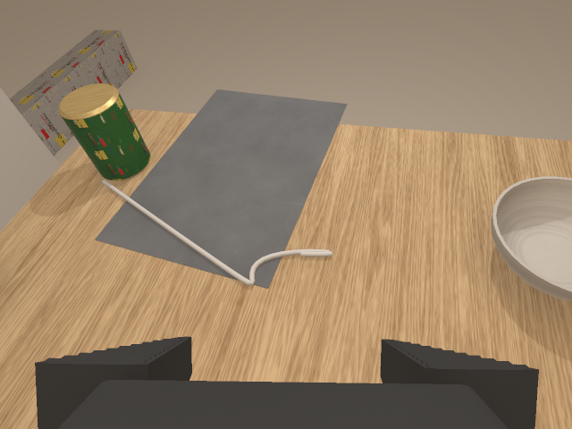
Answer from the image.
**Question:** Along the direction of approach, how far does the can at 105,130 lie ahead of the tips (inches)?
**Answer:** 12.1 inches.

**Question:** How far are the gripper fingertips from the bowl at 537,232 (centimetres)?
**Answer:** 35.1 centimetres.

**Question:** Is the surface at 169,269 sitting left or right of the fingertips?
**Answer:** Left.

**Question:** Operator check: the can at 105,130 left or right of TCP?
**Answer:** Left.

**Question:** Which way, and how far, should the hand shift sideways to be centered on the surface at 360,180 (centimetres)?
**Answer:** Right 9.2 centimetres.

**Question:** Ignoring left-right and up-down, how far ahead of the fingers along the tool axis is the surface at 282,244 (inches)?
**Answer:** 10.3 inches.

